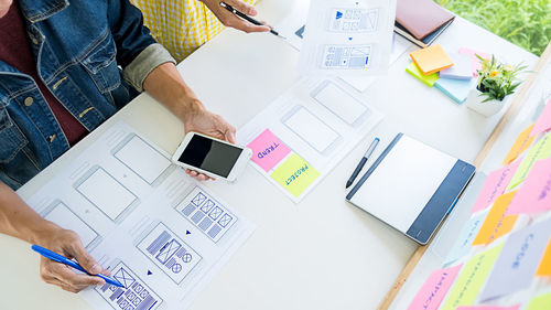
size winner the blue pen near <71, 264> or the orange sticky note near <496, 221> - the blue pen
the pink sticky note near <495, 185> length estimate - 8.4 cm
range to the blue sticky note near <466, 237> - 75.4 cm
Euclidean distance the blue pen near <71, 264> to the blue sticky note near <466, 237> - 49.2 cm
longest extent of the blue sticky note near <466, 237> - 8.3 cm
